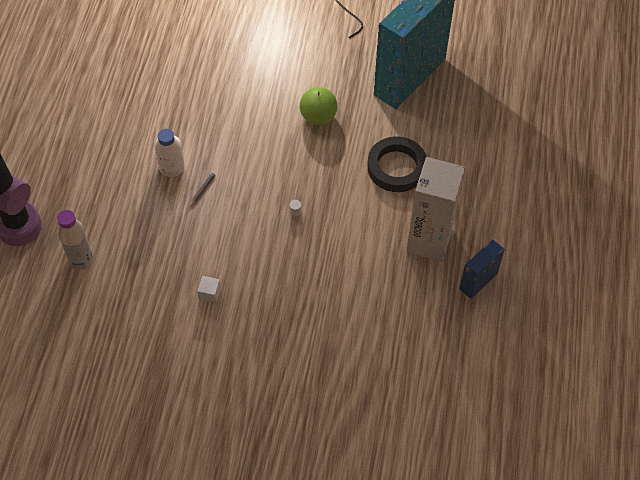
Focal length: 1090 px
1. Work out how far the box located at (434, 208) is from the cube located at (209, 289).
Around 0.42 meters.
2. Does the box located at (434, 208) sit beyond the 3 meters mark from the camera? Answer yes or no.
No.
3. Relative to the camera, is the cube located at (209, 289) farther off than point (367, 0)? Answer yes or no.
No.
